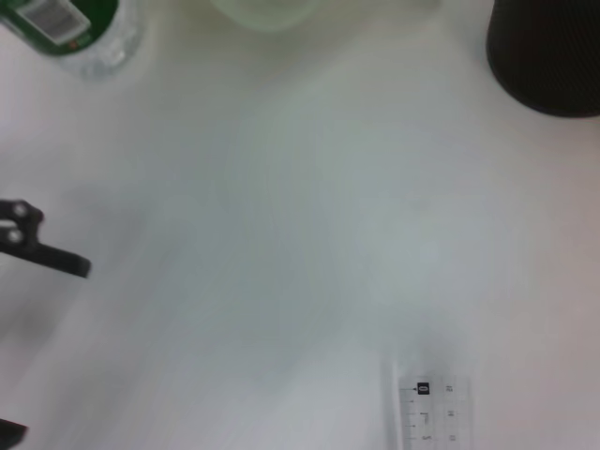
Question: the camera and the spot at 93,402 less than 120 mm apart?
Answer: No.

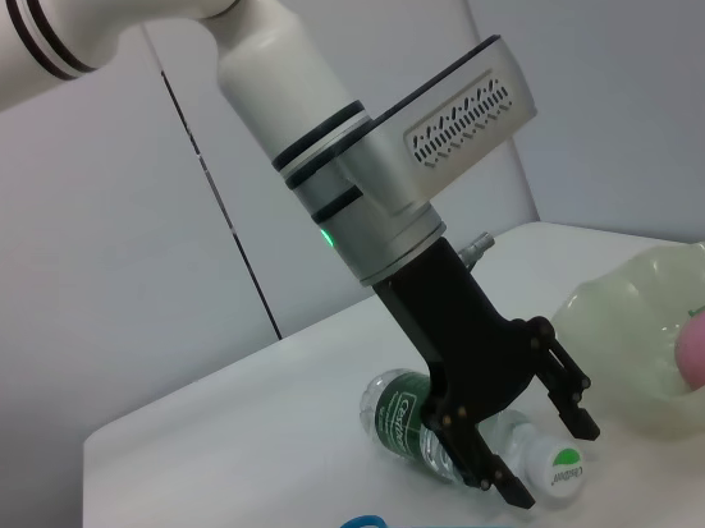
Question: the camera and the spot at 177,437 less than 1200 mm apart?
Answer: Yes.

